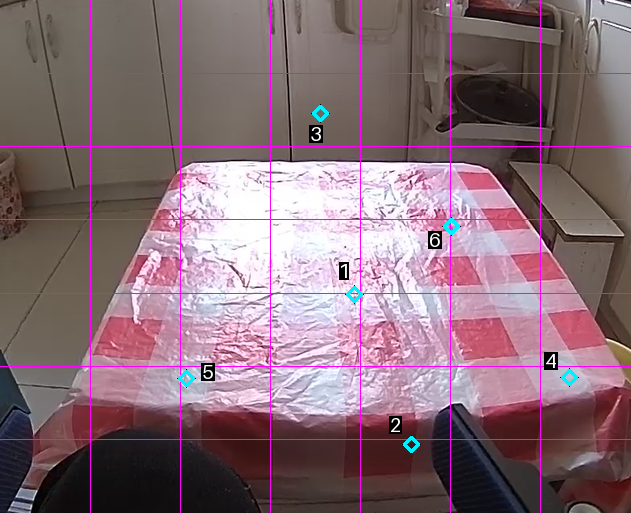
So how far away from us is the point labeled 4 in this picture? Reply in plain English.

Depth: 38.9 centimeters.

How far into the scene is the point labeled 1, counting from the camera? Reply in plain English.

The camera is 50.0 centimeters from the point labeled 1.

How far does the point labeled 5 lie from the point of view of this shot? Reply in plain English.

39.0 centimeters, roughly.

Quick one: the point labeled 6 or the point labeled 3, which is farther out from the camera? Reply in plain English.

It's the point labeled 3.

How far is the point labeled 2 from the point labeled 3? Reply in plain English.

Around 124.0 centimeters.

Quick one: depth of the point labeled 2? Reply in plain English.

36.3 centimeters, roughly.

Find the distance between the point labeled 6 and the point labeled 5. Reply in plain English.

It comes to 38.9 centimeters.

